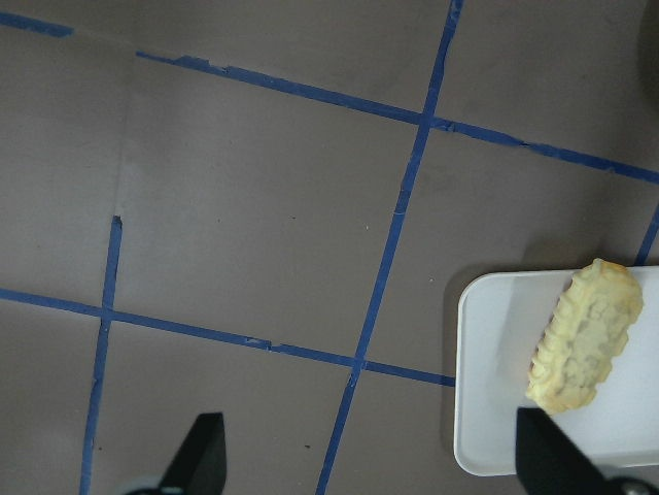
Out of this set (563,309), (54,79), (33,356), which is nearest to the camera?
(54,79)

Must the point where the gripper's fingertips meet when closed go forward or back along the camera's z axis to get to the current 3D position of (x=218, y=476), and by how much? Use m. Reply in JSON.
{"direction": "back", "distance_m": 0.022}

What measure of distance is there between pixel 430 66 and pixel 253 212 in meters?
0.198

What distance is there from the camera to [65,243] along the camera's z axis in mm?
432

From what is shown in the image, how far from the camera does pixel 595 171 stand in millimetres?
433

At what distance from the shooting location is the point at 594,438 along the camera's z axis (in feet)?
1.639

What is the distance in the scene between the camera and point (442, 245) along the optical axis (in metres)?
0.444

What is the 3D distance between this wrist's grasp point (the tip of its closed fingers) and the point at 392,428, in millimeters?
357

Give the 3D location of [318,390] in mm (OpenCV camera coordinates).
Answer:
(-13, 142, 476)

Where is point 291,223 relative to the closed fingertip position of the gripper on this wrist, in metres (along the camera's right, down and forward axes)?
(-0.048, -0.080, 0.274)

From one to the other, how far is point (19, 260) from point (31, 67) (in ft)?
0.556

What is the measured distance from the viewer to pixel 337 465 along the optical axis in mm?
499

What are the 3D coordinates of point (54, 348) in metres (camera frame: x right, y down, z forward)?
(-0.265, 0.096, 0.456)

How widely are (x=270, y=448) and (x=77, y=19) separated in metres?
0.428

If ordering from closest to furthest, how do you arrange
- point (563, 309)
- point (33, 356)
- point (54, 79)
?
point (54, 79), point (563, 309), point (33, 356)

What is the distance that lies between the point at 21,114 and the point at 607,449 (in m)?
0.650

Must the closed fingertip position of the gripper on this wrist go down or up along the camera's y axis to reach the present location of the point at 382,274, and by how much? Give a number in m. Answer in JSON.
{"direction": "up", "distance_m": 0.032}

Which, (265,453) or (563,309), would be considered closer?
(563,309)

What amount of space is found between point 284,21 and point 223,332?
282 mm

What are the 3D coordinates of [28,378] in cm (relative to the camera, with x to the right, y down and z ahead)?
(-29.5, 12.8, 46.3)

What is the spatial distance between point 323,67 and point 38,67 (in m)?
0.236

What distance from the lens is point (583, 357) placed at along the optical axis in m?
0.434

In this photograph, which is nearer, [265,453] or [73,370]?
[73,370]

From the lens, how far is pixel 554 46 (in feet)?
1.326

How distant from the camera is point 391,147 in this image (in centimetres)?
42.1

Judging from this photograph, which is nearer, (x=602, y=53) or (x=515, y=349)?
(x=602, y=53)

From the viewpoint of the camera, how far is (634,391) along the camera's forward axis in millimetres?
489
